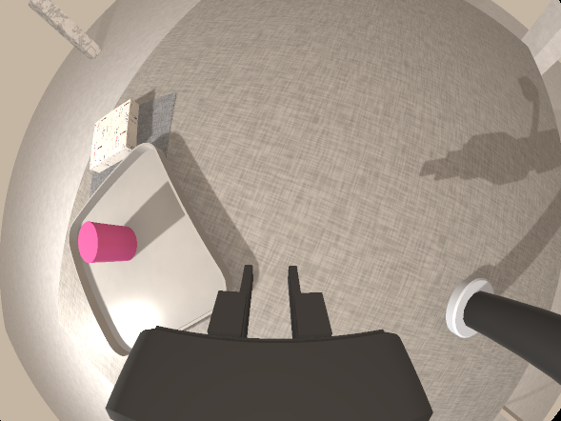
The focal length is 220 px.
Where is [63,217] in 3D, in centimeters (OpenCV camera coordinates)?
(-175.7, 7.2, 113.3)

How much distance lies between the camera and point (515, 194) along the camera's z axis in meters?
0.222

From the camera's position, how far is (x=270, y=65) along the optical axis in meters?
0.303

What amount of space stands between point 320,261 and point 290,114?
201 mm

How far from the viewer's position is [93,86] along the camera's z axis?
1317mm

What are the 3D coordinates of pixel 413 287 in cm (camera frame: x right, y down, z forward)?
(17.3, 10.0, 23.4)

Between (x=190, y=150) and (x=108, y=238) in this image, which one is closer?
(x=108, y=238)

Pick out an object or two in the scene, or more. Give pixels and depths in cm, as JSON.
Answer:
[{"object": "box", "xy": [114, 136], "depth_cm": 29.2}, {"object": "cylinder", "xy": [106, 243], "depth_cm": 22.0}, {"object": "tray", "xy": [161, 257], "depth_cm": 27.6}]

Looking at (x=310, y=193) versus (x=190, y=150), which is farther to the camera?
(x=190, y=150)

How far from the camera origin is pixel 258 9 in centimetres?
33.5

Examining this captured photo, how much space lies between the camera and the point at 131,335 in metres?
0.265

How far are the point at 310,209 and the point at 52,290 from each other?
2.336m

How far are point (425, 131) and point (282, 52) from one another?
0.871 ft

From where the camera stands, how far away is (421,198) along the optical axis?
0.248 m

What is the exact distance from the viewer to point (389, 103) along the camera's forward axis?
27.0 cm

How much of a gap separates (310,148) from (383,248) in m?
0.159

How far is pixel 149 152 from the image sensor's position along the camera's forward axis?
0.303 metres

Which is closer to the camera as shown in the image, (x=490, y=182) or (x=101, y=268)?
(x=490, y=182)
